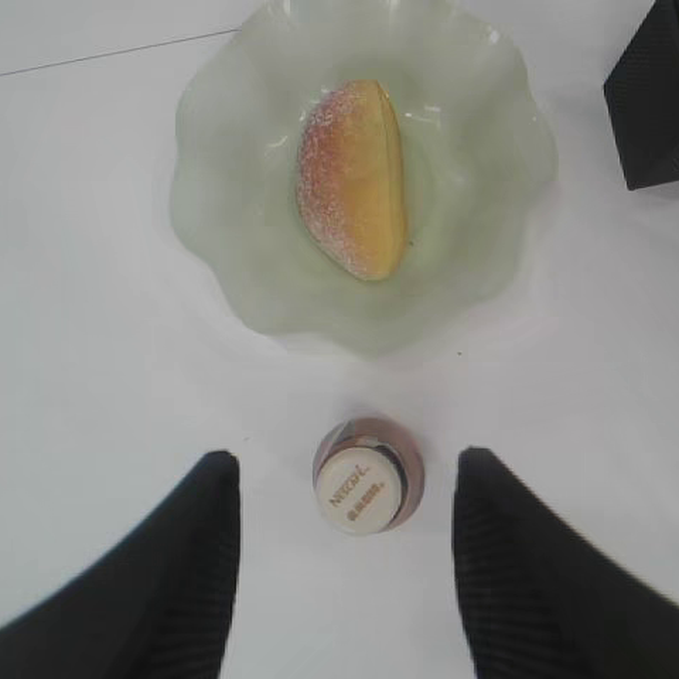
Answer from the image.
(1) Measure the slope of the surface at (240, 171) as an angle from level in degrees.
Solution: 54 degrees
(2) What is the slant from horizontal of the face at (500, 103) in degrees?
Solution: 50 degrees
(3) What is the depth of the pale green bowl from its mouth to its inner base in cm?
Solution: 5.0 centimetres
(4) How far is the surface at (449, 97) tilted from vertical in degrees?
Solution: 39 degrees
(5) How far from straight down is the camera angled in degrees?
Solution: 9 degrees
